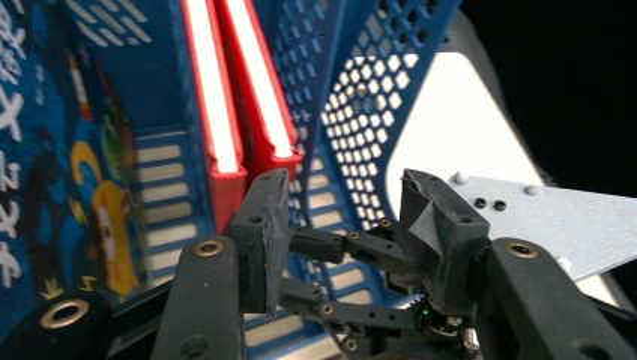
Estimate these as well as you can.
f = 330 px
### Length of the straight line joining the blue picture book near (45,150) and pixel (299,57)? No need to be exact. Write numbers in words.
sixteen centimetres

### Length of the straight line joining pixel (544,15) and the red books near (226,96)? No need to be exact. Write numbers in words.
one hundred twenty-five centimetres

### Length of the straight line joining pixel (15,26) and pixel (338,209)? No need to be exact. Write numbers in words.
thirty-one centimetres

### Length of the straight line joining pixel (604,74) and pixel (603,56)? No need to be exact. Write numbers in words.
five centimetres

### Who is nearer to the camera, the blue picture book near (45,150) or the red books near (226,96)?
the red books

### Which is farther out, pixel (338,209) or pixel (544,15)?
pixel (544,15)

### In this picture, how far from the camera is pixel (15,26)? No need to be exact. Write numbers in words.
fourteen centimetres

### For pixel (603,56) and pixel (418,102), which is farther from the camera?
pixel (603,56)

